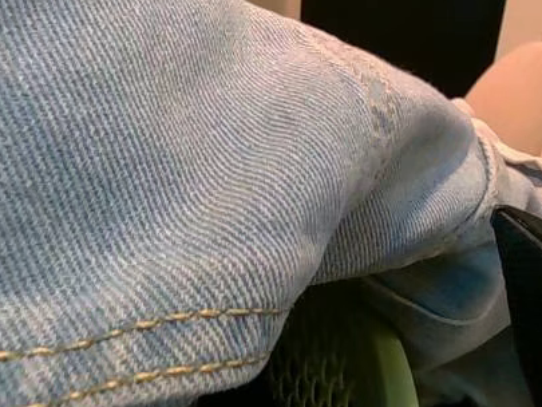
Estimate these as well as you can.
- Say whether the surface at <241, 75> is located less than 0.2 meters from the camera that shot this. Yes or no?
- Yes
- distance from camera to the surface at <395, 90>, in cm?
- 10.1 centimeters
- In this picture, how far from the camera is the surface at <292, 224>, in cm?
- 7.5 centimeters
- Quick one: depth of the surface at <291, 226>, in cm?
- 7.5 centimeters
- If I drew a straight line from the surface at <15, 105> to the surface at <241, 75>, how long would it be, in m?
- 0.033 meters
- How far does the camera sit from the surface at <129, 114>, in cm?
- 6.9 centimeters
